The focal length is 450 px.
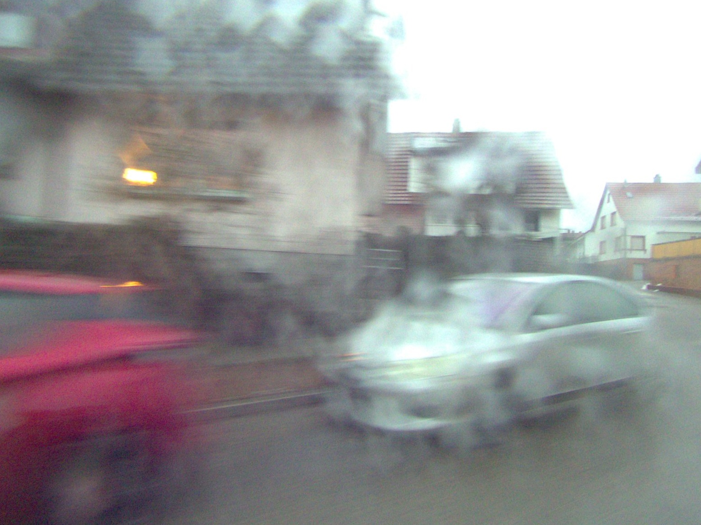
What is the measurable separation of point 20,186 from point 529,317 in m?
8.62

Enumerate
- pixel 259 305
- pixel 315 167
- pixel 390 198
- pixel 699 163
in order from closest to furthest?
1. pixel 259 305
2. pixel 315 167
3. pixel 390 198
4. pixel 699 163

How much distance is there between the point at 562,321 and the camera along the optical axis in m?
4.58

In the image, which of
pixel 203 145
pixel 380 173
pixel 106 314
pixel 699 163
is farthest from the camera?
pixel 699 163

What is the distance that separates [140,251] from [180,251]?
51 centimetres

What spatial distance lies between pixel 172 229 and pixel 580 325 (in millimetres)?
5258

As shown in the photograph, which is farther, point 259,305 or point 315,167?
point 315,167

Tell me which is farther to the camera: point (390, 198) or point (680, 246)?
point (680, 246)

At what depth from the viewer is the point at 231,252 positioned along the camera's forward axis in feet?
25.7

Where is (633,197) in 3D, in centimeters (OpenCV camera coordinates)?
(2884, -639, 4785)

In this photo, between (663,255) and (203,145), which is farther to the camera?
(663,255)

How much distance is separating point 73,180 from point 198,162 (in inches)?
164

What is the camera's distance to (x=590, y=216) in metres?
52.8

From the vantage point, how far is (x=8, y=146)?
7.78 metres

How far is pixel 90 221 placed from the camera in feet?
21.4

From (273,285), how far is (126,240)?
281 centimetres

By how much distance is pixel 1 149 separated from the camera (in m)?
7.79

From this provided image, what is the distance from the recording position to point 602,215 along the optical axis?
50.1m

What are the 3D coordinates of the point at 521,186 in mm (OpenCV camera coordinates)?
(4648, -2004, 12557)

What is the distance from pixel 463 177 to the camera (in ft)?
43.1

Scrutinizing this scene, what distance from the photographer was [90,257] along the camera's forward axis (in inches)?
205

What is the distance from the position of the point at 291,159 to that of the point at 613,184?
50.6m

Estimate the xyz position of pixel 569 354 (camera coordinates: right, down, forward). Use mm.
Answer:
(2102, 854, 4469)
